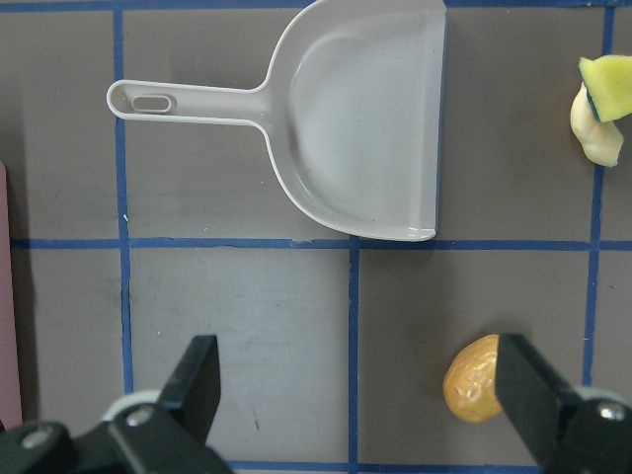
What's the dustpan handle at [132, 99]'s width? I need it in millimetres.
30 millimetres
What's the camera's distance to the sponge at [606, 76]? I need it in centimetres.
39.6 centimetres
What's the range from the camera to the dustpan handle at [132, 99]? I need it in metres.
0.384 metres
